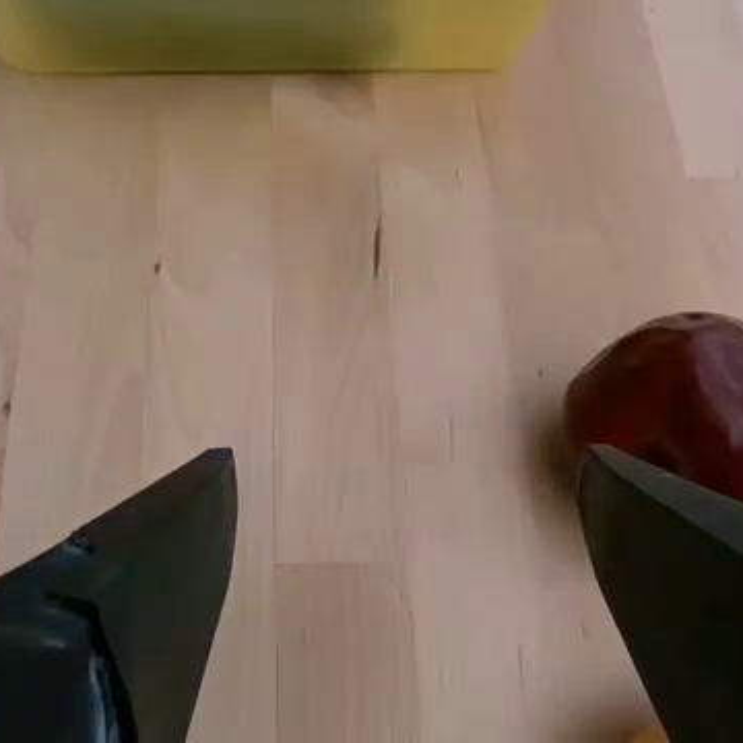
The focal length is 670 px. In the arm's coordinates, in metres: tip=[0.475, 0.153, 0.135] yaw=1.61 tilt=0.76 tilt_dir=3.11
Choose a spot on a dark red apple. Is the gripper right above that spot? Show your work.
Dark red apple: pixel (704, 407)
Where the gripper would land: (338, 574)
Gap right in the picture ≈ 0.100 m
Gap up in the picture ≈ 0.039 m
Picture right, in the arm's axes = (cos(yaw), sin(yaw)) = (cos(1.61), sin(1.61)) = (-0.039, 0.999)
Picture up, in the arm's axes = (-sin(yaw), cos(yaw)) = (-0.999, -0.039)
Move = gap right × picture right + gap up × picture up = 0.100 × (-0.039, 0.999) + 0.039 × (-0.999, -0.039) = (-0.043, 0.098) m
New position = tip + move = (0.475, 0.153) + (-0.043, 0.098) = (0.432, 0.251) m
Distance to move = √((-0.043)² + 0.098²) = 0.107 m
Lined up (within 0.02 m)? 0.107 ≥ 0.02, so no
